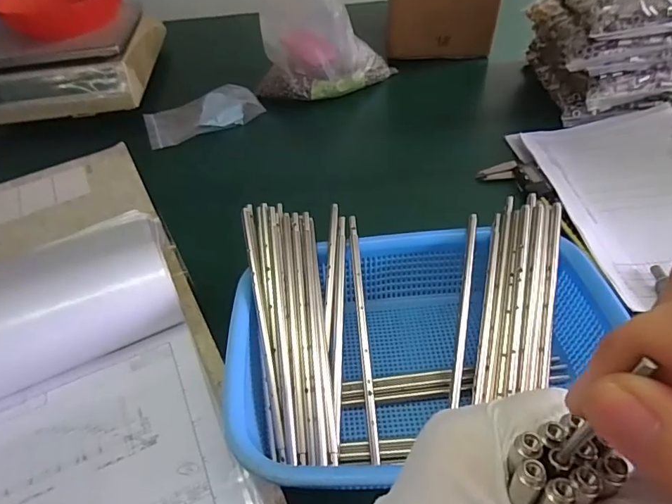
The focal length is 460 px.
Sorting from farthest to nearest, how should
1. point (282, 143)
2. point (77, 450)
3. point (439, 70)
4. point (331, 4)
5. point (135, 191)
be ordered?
point (439, 70)
point (282, 143)
point (331, 4)
point (135, 191)
point (77, 450)

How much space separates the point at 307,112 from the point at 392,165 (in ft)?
0.54

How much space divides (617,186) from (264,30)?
546mm

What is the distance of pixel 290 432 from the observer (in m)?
0.33

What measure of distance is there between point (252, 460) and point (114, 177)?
1.584 ft

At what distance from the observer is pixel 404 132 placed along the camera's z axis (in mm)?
779

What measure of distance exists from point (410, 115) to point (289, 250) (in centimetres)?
47.6

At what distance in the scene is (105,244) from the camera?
0.45 meters

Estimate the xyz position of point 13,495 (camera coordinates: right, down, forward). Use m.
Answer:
(-0.241, 0.182, 0.317)

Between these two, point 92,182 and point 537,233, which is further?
point 92,182

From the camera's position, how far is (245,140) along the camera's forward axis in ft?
2.31

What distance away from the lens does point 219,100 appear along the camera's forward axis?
2.437 feet

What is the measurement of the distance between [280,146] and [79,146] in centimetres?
37.8

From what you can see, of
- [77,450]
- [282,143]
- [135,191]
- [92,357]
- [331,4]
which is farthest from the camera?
[282,143]

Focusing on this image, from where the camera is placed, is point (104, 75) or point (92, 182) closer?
point (92, 182)

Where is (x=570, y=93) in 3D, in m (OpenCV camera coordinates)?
(0.316, -0.213, 0.650)

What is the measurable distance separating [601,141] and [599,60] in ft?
0.32

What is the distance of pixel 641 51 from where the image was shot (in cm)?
58.3

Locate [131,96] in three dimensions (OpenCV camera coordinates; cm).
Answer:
(-32.3, -24.3, 71.0)

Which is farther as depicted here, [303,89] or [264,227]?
[303,89]

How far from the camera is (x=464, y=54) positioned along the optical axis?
31.55 inches

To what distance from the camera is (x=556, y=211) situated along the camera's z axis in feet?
1.33

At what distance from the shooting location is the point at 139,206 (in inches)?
22.32
